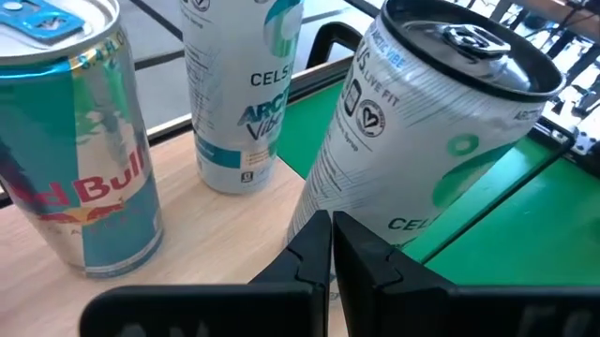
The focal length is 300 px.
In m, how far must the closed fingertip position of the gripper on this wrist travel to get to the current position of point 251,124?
0.084

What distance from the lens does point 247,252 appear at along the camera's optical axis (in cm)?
19.4

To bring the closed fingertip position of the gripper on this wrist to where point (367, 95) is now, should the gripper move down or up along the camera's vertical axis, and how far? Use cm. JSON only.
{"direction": "up", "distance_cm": 4.1}

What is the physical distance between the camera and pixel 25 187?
101mm

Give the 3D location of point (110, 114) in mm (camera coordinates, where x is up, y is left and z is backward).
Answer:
(19, 64, -100)

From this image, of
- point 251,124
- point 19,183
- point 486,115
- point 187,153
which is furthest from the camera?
point 187,153

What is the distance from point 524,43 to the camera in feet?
0.319

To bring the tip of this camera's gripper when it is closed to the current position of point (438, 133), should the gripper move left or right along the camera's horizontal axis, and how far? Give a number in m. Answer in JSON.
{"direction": "right", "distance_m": 0.026}

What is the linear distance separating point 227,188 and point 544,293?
0.192 meters

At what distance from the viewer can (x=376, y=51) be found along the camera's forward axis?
8.3 cm

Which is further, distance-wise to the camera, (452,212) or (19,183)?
(452,212)

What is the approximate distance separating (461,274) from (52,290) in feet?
0.982

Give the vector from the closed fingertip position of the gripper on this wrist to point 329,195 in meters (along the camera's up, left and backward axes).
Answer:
(0.010, 0.000, -0.008)

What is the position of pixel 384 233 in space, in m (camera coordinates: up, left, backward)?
(-0.023, -0.031, -0.114)

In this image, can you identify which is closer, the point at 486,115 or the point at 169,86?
the point at 486,115

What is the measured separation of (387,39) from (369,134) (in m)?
0.026

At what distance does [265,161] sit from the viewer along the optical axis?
0.665 feet

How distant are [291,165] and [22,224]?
8.08 inches

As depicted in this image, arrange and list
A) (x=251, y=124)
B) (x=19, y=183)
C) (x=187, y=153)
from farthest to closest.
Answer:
(x=187, y=153) → (x=251, y=124) → (x=19, y=183)

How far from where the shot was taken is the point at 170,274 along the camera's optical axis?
174 mm

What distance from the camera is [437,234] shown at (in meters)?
0.298

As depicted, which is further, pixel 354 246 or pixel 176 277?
pixel 176 277

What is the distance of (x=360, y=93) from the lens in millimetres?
90

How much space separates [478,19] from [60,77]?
5.07 inches

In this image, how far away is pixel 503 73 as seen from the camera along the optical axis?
84mm

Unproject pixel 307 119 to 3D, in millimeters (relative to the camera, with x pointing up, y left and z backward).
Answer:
(63, -6, -368)

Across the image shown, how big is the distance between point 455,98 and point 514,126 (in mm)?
18
